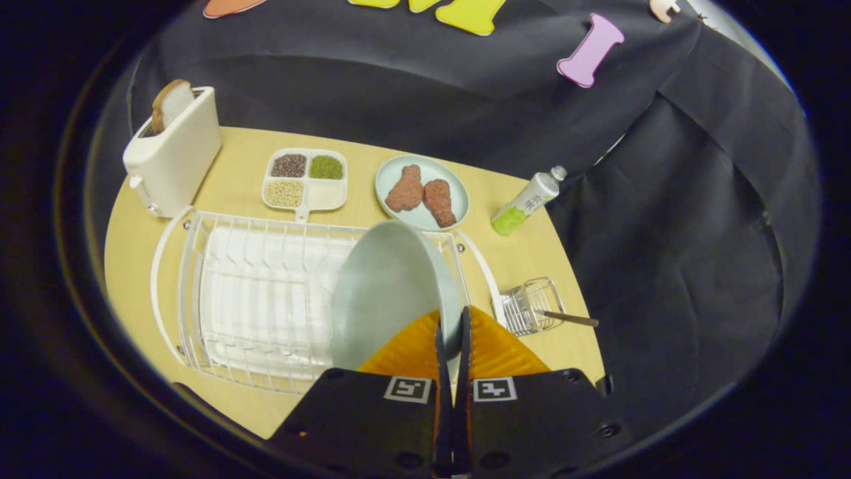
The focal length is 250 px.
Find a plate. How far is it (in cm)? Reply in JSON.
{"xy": [418, 217], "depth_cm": 47.2}
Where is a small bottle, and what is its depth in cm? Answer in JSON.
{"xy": [541, 190], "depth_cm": 43.6}
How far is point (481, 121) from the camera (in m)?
0.657
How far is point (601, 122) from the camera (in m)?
0.718
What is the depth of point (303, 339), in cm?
23.9
